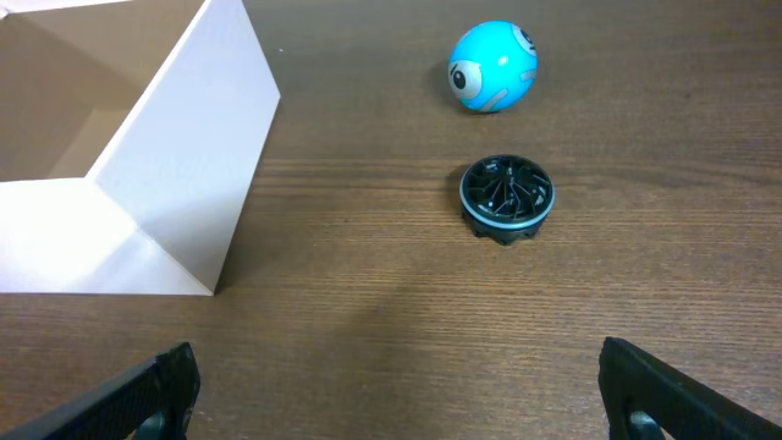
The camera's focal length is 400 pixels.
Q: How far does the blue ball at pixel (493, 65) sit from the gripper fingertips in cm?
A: 22.1 cm.
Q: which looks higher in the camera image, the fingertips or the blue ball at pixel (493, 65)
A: The blue ball at pixel (493, 65).
